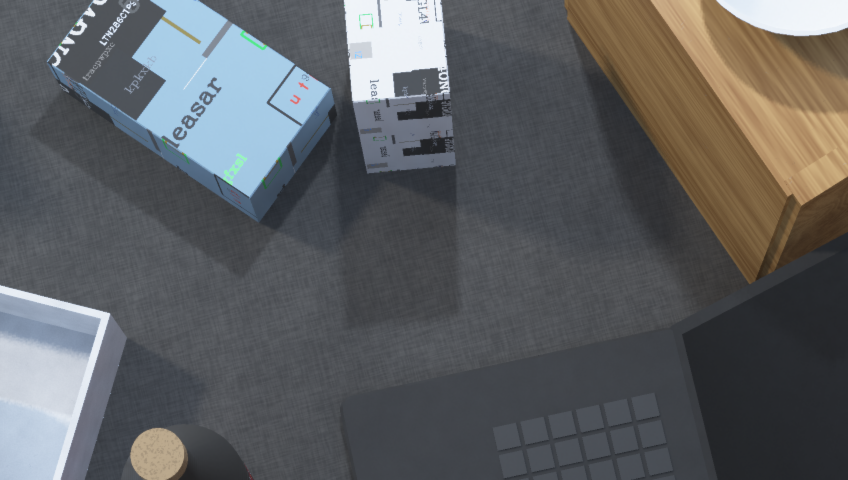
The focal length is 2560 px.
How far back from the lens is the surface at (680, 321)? The camera is 172 centimeters from the surface at (680, 321).
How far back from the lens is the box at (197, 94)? The camera is 173 centimeters from the box at (197, 94).
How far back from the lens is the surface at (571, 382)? The camera is 172 centimeters from the surface at (571, 382).
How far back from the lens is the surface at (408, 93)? The camera is 162 centimeters from the surface at (408, 93).
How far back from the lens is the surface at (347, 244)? The camera is 176 centimeters from the surface at (347, 244).
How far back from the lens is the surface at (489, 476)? The camera is 171 centimeters from the surface at (489, 476).
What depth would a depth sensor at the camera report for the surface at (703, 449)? 171 centimeters from the camera.
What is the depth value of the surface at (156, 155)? Looks like 179 centimeters.
